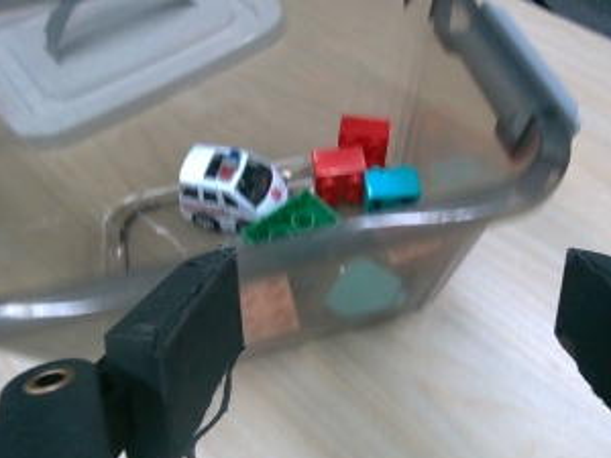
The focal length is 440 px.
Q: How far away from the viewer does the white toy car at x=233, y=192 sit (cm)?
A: Around 24.8 centimeters.
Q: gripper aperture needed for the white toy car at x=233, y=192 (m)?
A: That'd be about 0.061 meters.
